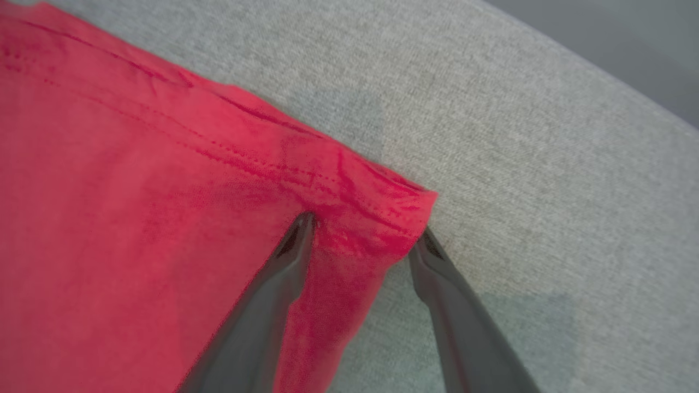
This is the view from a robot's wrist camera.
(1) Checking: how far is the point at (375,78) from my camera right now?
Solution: 0.11 meters
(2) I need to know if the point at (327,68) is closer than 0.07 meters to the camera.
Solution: no
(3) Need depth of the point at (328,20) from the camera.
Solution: 0.11 meters
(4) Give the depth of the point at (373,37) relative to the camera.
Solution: 0.11 meters
